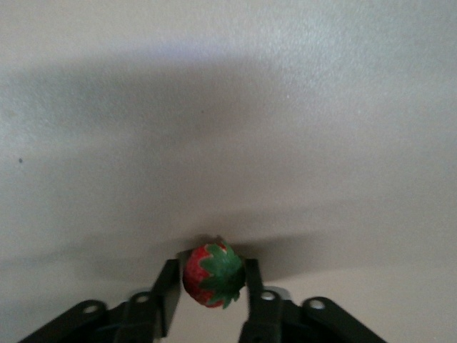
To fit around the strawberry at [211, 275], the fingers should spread 34 mm.
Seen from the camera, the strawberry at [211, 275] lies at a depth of 136 mm.
